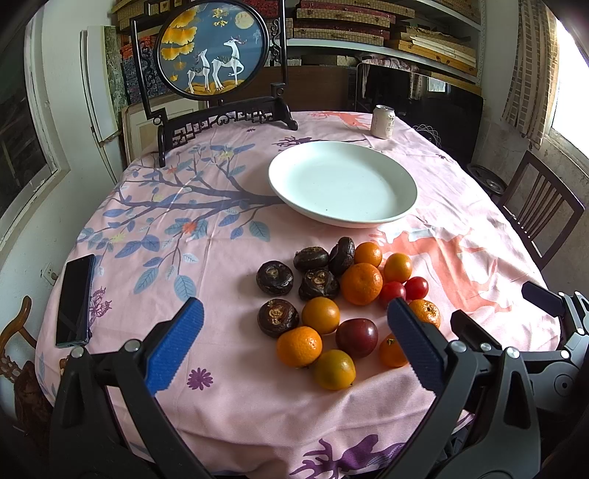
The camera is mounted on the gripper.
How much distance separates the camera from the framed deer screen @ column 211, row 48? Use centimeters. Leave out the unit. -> 40.1
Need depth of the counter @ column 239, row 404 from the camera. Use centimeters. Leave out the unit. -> 15.6
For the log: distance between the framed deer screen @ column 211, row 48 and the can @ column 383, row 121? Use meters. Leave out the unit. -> 0.503
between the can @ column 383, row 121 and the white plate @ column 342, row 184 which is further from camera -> can
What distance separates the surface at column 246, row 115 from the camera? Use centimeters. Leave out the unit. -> 59.3
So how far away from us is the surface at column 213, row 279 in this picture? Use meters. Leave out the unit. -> 0.259
